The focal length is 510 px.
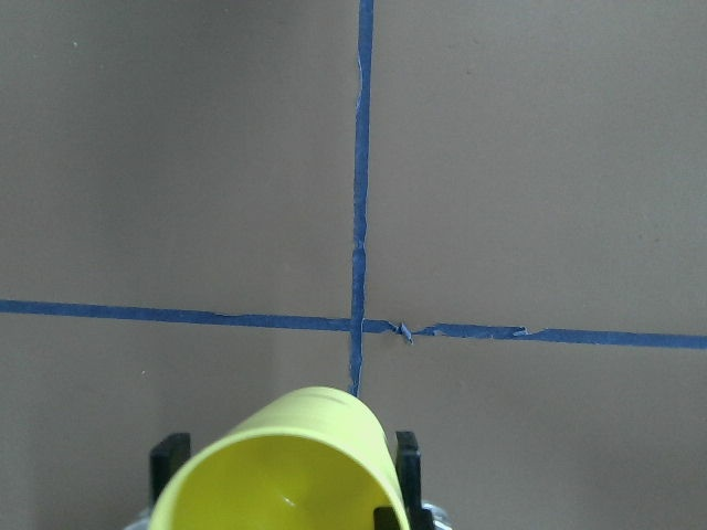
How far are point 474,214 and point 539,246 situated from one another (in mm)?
53

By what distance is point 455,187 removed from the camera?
0.371 meters

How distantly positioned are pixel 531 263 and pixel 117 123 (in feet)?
1.064

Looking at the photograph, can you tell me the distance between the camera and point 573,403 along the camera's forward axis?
1.253 ft

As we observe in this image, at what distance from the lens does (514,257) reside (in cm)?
37.4

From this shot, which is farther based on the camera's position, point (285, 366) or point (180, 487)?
point (285, 366)

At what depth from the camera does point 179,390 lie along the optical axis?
15.74 inches

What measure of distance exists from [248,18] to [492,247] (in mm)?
243

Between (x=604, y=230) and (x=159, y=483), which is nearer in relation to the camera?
(x=159, y=483)

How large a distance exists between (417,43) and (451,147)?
0.253ft

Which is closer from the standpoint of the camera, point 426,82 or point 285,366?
point 426,82

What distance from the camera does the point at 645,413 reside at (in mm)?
379

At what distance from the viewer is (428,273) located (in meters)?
0.379

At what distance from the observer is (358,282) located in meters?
0.383

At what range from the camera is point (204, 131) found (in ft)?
1.242

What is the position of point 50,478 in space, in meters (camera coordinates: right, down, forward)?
(-0.248, 0.176, 0.414)

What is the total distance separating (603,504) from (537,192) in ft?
0.796

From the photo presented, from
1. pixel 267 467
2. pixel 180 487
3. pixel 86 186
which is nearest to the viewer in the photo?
pixel 180 487

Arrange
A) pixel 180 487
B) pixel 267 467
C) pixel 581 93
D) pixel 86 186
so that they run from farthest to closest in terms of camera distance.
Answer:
pixel 86 186 > pixel 581 93 > pixel 267 467 > pixel 180 487

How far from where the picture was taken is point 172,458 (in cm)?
17.1

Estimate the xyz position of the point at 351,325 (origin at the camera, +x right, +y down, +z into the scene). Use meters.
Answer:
(-0.002, 0.047, 0.386)

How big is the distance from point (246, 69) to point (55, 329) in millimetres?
251

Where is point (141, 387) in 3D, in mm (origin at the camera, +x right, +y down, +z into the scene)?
(-167, 97, 401)
